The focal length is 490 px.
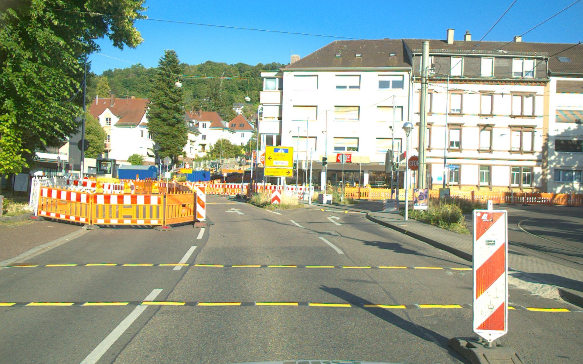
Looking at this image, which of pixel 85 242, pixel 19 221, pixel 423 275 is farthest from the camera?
pixel 19 221

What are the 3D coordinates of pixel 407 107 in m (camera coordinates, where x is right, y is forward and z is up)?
(10.81, 47.83, 6.66)

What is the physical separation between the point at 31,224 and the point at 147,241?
200 inches

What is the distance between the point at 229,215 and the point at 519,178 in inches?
1428

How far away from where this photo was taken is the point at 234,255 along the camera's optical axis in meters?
10.0

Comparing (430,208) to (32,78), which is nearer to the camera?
(32,78)

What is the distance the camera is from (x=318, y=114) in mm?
49274

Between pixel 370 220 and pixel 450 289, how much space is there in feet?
43.5

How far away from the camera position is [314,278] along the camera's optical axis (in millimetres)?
7824

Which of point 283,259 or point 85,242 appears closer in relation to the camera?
point 283,259

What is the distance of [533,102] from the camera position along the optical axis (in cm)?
4773

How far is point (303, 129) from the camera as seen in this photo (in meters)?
49.5

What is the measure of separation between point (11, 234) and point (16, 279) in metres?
6.01

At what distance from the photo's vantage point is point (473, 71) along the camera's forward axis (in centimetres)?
4779

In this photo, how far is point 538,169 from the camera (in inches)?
1870

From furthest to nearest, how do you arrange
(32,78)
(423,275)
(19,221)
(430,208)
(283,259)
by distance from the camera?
(430,208) > (32,78) > (19,221) > (283,259) > (423,275)

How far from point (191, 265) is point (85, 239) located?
16.6 feet

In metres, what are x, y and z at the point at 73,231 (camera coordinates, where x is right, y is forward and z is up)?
(-6.40, 14.05, -1.43)

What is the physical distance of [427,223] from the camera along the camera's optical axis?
58.1ft

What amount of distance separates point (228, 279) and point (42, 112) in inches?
466

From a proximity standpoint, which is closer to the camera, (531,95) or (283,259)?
(283,259)

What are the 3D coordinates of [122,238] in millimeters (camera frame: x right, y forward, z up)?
(-4476, 12628, -1462)

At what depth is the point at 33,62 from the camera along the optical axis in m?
17.0
